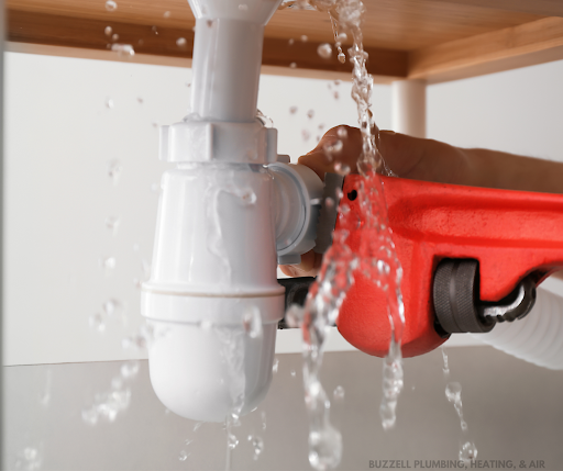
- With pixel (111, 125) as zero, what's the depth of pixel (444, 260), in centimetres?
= -16.4
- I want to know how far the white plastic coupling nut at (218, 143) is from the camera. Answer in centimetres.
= 45.8
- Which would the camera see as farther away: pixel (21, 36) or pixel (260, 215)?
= pixel (21, 36)
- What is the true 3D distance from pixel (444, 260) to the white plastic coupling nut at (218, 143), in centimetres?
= 15.0
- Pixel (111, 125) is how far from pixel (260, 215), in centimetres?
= 25.7
